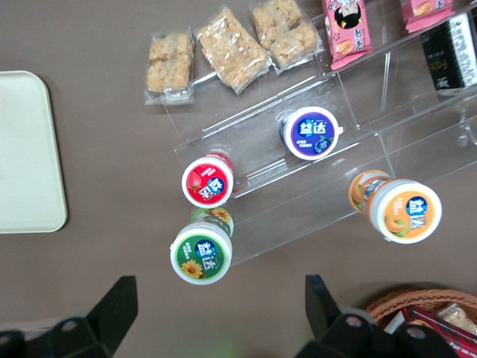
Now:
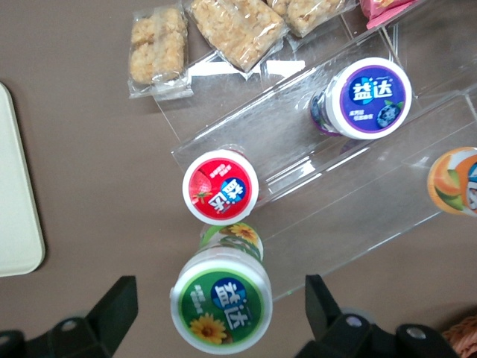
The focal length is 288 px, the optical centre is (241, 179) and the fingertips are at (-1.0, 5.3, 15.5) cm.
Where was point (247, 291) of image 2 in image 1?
[216, 248]
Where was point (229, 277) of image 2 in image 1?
[206, 239]
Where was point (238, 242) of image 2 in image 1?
[216, 220]
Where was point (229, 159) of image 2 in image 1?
[215, 165]
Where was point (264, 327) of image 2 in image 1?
[225, 270]
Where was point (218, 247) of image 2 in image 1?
[202, 221]
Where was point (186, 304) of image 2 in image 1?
[180, 253]
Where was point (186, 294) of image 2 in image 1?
[180, 247]
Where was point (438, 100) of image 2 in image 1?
[362, 135]
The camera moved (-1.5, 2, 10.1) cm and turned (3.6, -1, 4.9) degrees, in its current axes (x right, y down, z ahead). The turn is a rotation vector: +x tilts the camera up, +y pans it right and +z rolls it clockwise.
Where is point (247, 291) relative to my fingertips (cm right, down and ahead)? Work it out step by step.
Match in image 1: (216, 248)
Lens distortion: small
Corrected for the turn = (216, 248) rotated by (-3.6, 1, -4.9) degrees = (228, 269)
Parallax in y = 269 - 291 = -22 px
Pixels from centre = 269 - 179 = 90 px
Depth = (focal length * move down - pixels from centre * move ahead) / parallax = (288 * 2 - 90 * 10.1) / (-22) = (576 - 909) / (-22) = -333 / (-22) = 15.1 cm
Right of the camera = (x - centre x) * depth / focal length = (247 - 241) * 15.1 / 288 = 0.3 cm
Down from the camera = (y - centre y) * depth / focal length = (291 - 179) * 15.1 / 288 = 5.9 cm
From the fingertips = (right, down, depth) - fingertips = (0.3, 5.9, 15.1) - (-1.0, 5.3, 15.5) = (1.3, 0.6, -0.4) cm
Between the fingers? yes
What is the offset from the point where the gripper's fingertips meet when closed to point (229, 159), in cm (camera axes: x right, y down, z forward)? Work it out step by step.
Match in image 1: (215, 165)
Lens distortion: small
Corrected for the turn = (215, 165) rotated by (-3.6, 1, -4.9) degrees = (220, 185)
Parallax in y = 185 - 159 = 26 px
Pixels from centre = 185 - 179 = 6 px
Depth = (focal length * move down - pixels from centre * move ahead) / parallax = (288 * 2 - 6 * 10.1) / 26 = (576 - 60.6) / 26 = 515.4 / 26 = 19.8 cm
Right of the camera = (x - centre x) * depth / focal length = (229 - 241) * 19.8 / 288 = -0.8 cm
Down from the camera = (y - centre y) * depth / focal length = (159 - 179) * 19.8 / 288 = -1.4 cm
From the fingertips = (right, down, depth) - fingertips = (-0.8, -1.4, 19.8) - (-1.0, 5.3, 15.5) = (0.2, -6.7, 4.3) cm
Between the fingers? no
